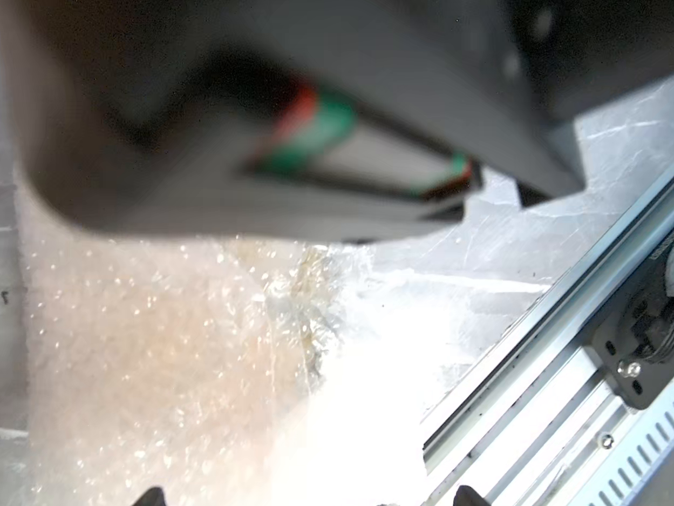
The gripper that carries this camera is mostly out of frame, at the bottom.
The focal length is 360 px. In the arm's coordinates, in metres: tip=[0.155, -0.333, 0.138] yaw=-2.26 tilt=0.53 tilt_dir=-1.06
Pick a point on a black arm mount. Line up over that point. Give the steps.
Black arm mount: pixel (673, 241)
Where the gripper would land: (270, 396)
Offset right in the image ≈ 0.292 m
Offset up in the image ≈ 0.093 m
Image right, in the arm's axes = (cos(yaw), sin(yaw)) = (cos(-2.26), sin(-2.26)) = (-0.636, -0.772)
Image up, in the arm's axes = (-sin(yaw), cos(yaw)) = (0.772, -0.636)
Move = offset right × image right + offset up × image up = 0.292 × (-0.636, -0.772) + 0.093 × (0.772, -0.636) = (-0.114, -0.285) m
New position = tip + move = (0.155, -0.333) + (-0.114, -0.285) = (0.041, -0.618) m
Distance to move = √((-0.114)² + (-0.285)²) = 0.307 m
Lined up before moving (within 0.02 m)? 0.307 ≥ 0.02, so no
